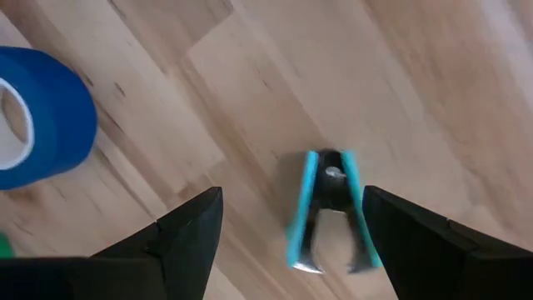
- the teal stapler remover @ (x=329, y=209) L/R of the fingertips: right
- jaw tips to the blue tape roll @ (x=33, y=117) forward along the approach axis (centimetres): 1.0
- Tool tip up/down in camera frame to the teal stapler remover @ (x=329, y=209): down
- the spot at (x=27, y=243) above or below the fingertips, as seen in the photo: below
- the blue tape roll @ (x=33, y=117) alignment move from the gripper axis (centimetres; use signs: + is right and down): (-10.7, -3.0)
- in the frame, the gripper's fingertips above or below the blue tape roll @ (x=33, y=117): below
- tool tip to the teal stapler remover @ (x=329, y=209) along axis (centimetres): 0.9
